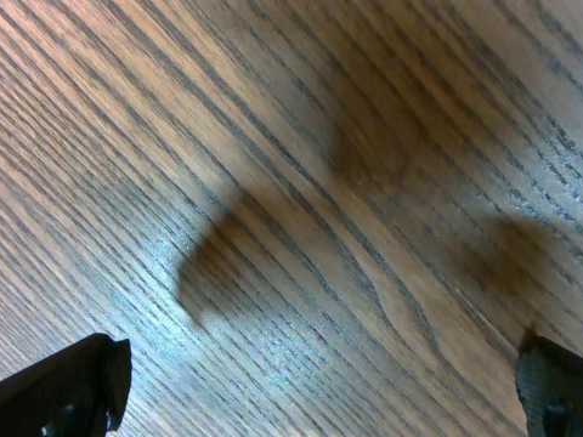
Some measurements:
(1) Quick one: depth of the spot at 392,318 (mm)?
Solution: about 99 millimeters
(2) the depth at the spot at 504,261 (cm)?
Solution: about 9 centimeters
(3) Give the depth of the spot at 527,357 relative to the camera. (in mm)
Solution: about 87 millimeters
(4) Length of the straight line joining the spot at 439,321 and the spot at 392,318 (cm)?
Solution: about 1 centimeter
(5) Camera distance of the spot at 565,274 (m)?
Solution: about 0.09 meters
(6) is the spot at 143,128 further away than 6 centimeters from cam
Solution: yes
